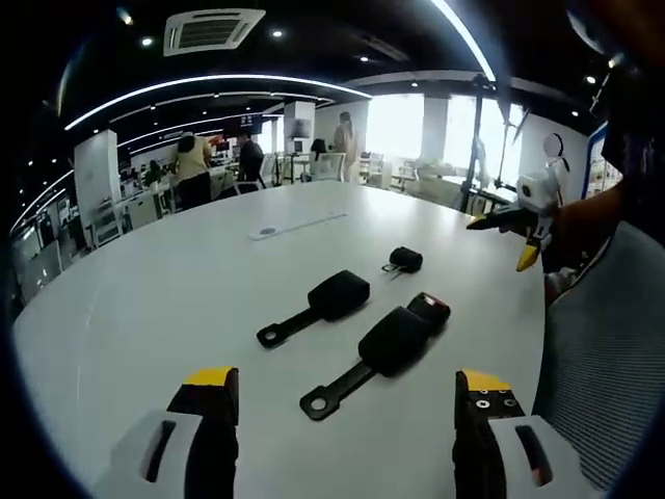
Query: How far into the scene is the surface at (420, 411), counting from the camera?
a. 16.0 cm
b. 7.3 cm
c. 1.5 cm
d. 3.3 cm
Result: a
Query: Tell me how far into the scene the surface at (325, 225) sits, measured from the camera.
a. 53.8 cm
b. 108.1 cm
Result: a
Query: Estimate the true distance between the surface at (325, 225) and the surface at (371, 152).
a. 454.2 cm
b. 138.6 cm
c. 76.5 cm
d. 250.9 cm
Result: a
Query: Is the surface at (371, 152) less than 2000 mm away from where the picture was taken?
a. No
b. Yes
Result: a
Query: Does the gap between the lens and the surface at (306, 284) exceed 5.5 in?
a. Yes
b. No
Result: a
